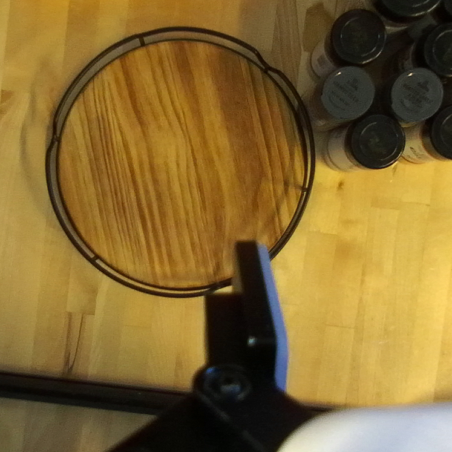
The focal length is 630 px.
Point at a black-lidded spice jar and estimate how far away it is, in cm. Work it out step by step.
Position in the image: (350, 46)
Opposite edges: (337, 17), (352, 65)
Size in pixels = √((352 - 337)² + (65 - 17)²) = 50 px
Physical size ≈ 4.0 cm
Distance from the camera = focal length · physical size / size in pixels = 630 · 4.0 / 50 = 50.4 cm
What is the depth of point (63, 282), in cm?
61.9
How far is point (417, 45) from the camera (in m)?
0.50
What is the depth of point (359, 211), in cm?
61.1
